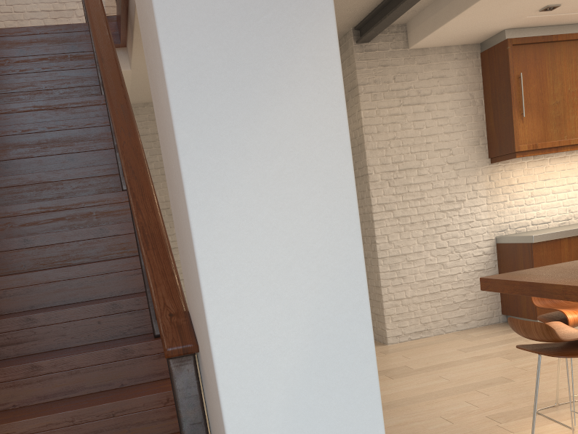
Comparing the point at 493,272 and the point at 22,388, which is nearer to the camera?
the point at 22,388

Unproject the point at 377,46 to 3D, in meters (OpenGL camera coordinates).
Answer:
(0.84, 1.57, -6.41)

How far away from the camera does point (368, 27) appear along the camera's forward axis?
20.3ft

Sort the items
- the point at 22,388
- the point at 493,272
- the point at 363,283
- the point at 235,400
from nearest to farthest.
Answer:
the point at 235,400
the point at 363,283
the point at 22,388
the point at 493,272

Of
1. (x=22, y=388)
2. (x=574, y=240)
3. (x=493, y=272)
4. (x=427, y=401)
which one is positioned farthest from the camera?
(x=493, y=272)

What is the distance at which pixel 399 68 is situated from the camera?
21.2ft

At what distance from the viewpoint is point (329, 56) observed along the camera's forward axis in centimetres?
171

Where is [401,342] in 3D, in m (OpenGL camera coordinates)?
(1.15, -1.27, -6.36)

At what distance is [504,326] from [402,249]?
4.41ft

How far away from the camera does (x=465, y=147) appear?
6.62 metres

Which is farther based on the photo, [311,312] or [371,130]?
[371,130]

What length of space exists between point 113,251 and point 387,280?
3.43 metres

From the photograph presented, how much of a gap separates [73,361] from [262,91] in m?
1.72

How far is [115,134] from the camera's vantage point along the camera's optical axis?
2.92 m

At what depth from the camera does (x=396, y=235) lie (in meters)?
6.39

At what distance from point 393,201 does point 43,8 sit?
4.15 meters

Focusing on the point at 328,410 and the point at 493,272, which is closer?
the point at 328,410

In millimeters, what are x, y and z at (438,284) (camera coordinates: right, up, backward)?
(1537, -688, -6492)

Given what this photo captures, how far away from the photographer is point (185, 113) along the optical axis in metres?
1.61

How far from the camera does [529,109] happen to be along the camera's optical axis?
20.8 ft

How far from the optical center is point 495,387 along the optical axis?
4.40 meters

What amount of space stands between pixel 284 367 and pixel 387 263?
4.82 m

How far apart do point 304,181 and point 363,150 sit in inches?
188
